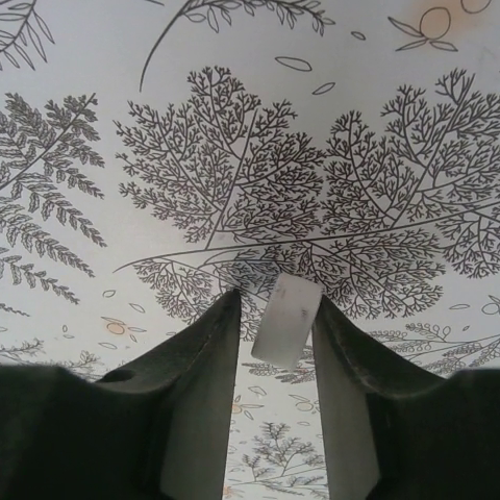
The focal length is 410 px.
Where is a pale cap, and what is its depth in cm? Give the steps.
Pixel: (288, 318)
Endpoints: (271, 363), (303, 278)
Apparent size = √((303 - 271)² + (363 - 278)²) = 91 px
Real size ≈ 3.0 cm
Distance = focal length × real size / apparent size = 410 × 3.0 / 91 = 13.5 cm
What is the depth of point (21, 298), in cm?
16.9
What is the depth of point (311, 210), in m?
0.127
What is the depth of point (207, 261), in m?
0.145
